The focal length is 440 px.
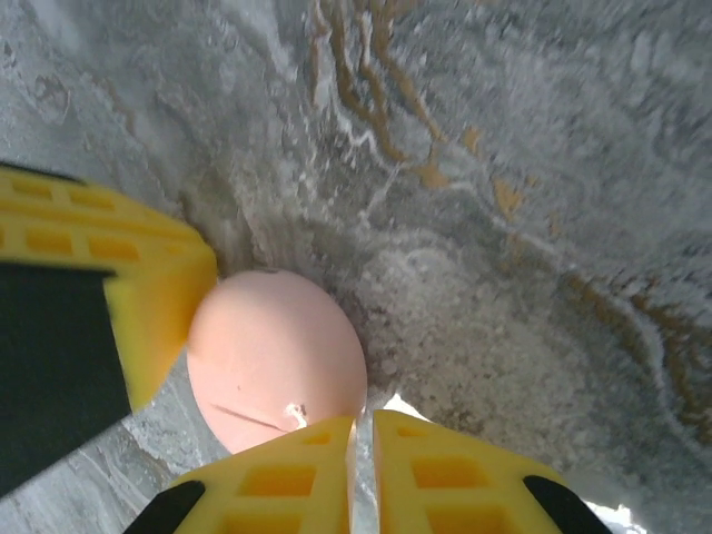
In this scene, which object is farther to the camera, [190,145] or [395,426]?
[190,145]

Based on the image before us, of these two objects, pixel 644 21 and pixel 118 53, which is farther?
pixel 118 53

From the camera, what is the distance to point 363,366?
0.333 feet

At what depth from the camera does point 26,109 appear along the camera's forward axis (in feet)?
0.53

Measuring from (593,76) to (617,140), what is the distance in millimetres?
11

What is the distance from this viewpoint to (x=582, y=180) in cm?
7.4

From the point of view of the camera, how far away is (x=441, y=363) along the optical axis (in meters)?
0.10

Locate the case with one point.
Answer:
(277,357)

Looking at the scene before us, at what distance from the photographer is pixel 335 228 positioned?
10.2 cm

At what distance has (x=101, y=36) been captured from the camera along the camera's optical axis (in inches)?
5.12

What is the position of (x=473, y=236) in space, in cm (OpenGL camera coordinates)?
(2.3, 0.6, -8.6)

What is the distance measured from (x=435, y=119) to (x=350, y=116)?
0.76 inches

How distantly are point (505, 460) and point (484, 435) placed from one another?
1.03 inches

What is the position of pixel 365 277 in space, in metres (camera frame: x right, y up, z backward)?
(0.002, -0.002, -0.100)

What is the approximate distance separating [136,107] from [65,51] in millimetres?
39

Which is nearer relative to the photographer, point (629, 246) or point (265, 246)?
point (629, 246)

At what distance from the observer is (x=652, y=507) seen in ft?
0.26

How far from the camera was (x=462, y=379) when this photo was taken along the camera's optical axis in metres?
0.09
